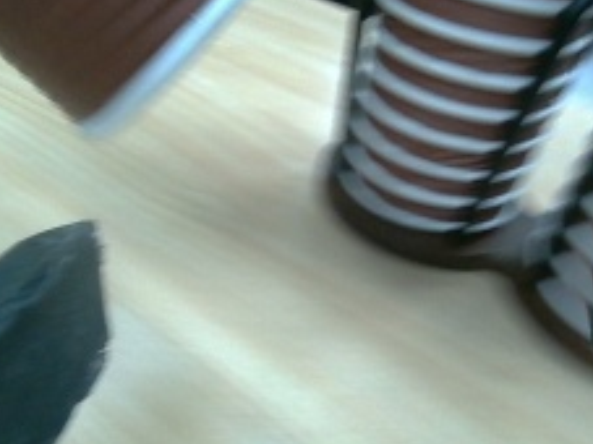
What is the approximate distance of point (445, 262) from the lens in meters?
0.25

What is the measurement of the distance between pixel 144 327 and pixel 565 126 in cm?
34.7

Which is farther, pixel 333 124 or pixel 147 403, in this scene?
pixel 333 124

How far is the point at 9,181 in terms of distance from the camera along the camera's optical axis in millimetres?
248

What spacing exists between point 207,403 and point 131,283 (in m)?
0.06

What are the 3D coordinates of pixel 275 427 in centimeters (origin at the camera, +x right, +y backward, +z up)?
(-0.6, -17.4, -6.2)

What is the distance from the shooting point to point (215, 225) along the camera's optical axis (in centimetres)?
24.9

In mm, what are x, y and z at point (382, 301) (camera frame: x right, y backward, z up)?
(34, -227, -32)

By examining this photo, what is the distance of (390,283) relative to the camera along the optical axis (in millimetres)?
238

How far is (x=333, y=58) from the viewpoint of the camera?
1.447ft

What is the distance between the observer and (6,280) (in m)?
0.07

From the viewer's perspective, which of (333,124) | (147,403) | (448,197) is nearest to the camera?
(147,403)

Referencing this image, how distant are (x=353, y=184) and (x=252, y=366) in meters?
0.11

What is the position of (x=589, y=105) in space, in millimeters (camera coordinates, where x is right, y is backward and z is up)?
(238, -456, 94)

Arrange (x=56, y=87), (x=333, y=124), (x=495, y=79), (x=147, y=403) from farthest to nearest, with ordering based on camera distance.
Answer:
(x=333, y=124) → (x=495, y=79) → (x=147, y=403) → (x=56, y=87)

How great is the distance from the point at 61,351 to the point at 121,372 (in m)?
0.11

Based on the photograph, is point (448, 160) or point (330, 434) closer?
point (330, 434)

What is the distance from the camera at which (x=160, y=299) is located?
208 millimetres

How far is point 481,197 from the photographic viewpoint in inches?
9.42

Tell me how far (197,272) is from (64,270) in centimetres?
15.0

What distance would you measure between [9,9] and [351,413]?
0.480 feet

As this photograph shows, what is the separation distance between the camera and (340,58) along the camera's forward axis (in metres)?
0.44

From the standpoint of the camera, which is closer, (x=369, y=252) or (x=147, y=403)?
(x=147, y=403)
